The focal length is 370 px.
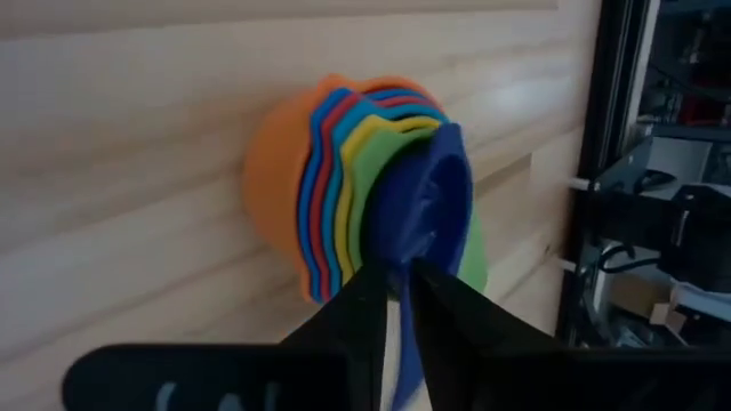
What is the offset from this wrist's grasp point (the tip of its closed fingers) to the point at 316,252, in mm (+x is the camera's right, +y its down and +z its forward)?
(-26, -5, 6)

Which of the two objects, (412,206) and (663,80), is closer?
(412,206)

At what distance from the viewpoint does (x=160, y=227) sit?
0.139 m

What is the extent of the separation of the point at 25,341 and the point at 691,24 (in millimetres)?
3642

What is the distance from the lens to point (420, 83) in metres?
0.213

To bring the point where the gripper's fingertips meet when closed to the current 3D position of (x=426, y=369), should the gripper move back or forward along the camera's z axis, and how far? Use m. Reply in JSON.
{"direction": "back", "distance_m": 0.023}

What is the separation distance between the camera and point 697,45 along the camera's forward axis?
2583 mm

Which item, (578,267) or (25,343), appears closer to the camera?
(25,343)

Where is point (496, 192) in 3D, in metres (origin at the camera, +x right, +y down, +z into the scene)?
(0.106, -0.014, 0.305)

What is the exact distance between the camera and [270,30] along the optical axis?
14.7cm

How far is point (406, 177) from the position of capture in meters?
0.111

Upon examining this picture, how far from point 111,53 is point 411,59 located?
0.141 metres

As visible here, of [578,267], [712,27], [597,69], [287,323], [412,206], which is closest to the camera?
[412,206]

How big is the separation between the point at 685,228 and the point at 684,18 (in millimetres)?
3107

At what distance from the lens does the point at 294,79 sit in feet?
0.525

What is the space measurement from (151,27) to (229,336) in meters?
0.129

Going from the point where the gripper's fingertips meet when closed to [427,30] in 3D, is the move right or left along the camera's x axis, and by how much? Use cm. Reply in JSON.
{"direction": "right", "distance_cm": 2.3}

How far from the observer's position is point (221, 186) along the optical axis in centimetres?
15.1

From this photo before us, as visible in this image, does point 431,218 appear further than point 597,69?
No

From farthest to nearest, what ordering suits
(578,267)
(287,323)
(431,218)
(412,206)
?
(578,267)
(287,323)
(431,218)
(412,206)

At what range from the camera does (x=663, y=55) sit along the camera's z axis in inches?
97.42

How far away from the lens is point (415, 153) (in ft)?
0.381

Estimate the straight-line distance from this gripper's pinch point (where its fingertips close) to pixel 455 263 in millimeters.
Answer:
37

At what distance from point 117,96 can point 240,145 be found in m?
0.045

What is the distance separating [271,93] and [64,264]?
96mm

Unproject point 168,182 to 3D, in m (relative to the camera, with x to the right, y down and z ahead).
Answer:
(-0.074, -0.010, 0.137)

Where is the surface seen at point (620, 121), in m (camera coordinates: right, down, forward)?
(0.288, -0.099, 0.416)
